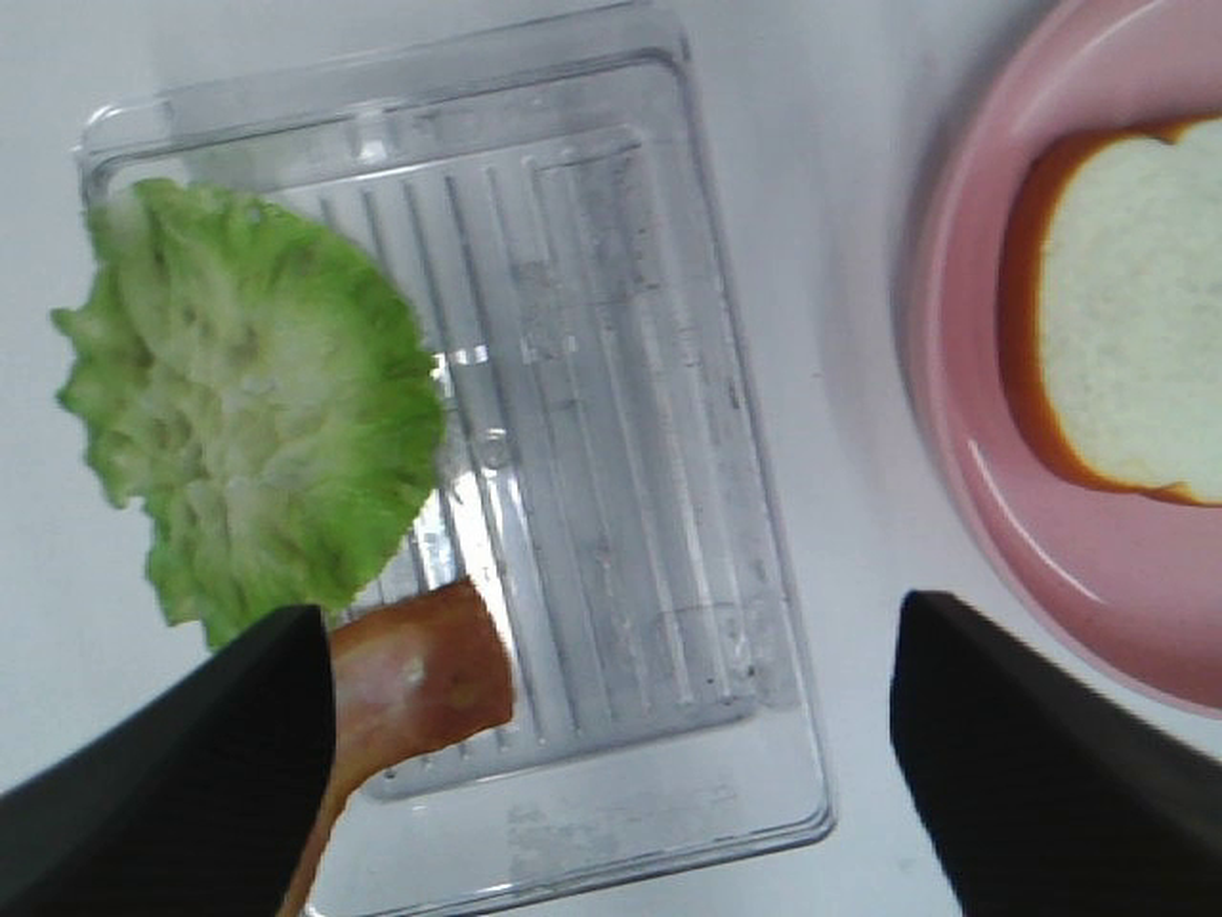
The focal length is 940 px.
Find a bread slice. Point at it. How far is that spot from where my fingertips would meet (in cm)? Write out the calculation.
Where the fingertips would meet: at (607, 664), depth ≈ 12.1 cm
Bread slice: at (1110, 319), depth ≈ 24.4 cm
Forward = object depth - fingertip depth = 24.4 - 12.1 = 12.3 cm
Right of the fingertips ≈ 12.9 cm
Down from the fingertips ≈ -5.7 cm
Total distance = sqrt(forward^2 + right^2 + down^2) = sqrt(12.3^2 + 12.9^2 + (-5.7)^2) = 18.7 cm
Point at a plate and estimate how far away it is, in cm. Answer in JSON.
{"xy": [1117, 572], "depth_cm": 27.0}
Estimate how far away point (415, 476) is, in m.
0.256
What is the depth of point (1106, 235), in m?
0.241
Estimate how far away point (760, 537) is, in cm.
26.8
